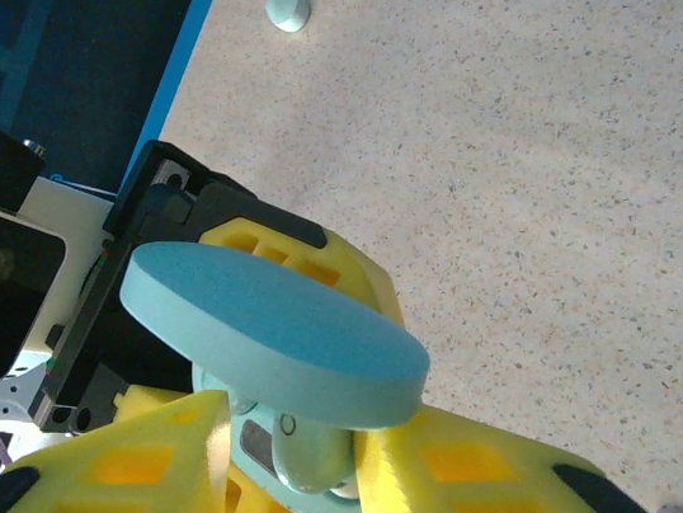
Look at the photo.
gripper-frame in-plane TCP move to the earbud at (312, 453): 4mm right; 4mm down
